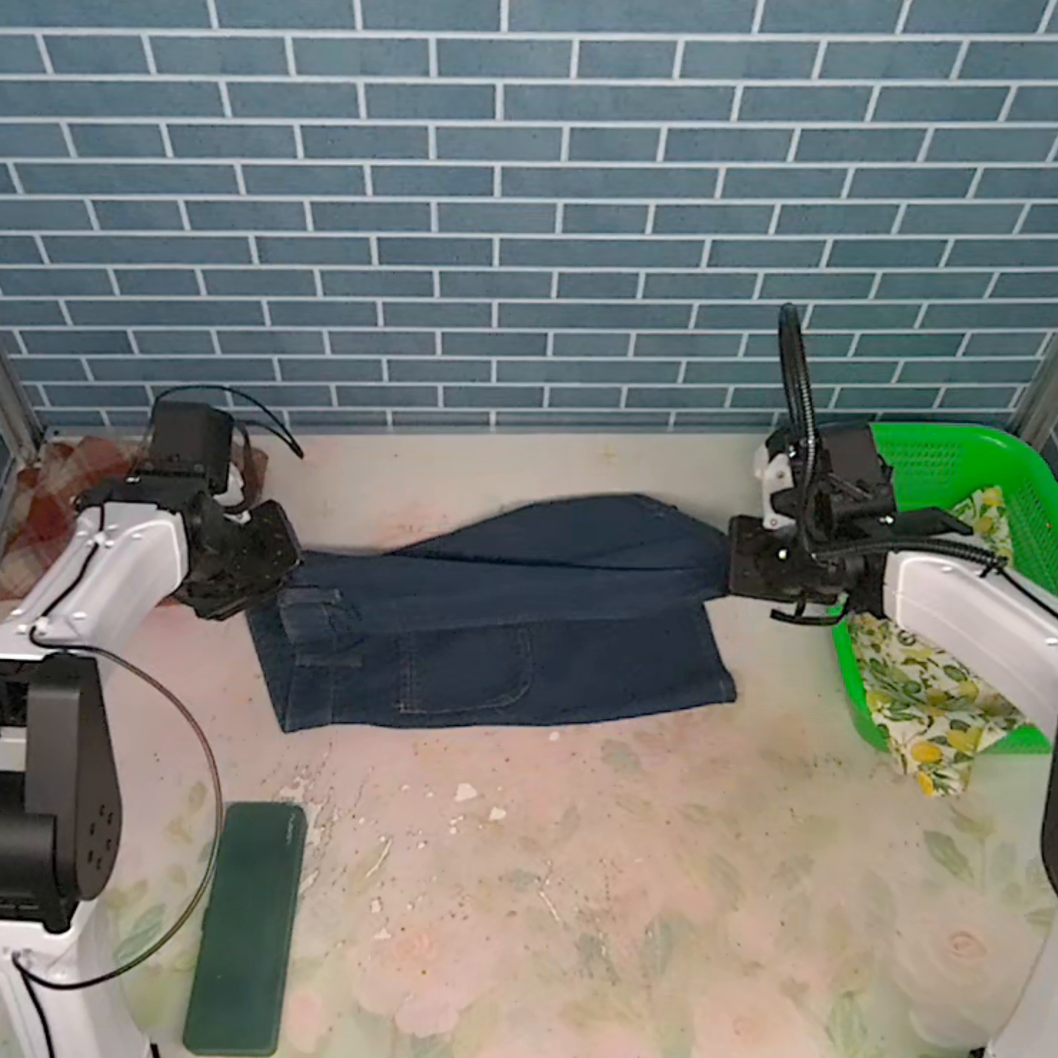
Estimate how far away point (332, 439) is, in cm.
126.4
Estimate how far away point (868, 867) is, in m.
0.909
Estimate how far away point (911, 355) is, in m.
1.199
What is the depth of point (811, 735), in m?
0.987
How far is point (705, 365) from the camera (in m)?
1.203
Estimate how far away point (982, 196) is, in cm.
104.1
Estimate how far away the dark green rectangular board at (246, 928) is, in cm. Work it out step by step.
Real span ≈ 8.7 cm
Endpoints: (193, 920), (298, 936)
Span in the image = √((298 − 193)² + (936 − 920)²) = 106 px
Focal length ≈ 1050 px
Depth = focal length × real span / span in the image = 1050 × 8.7 / 106 = 86.2 cm
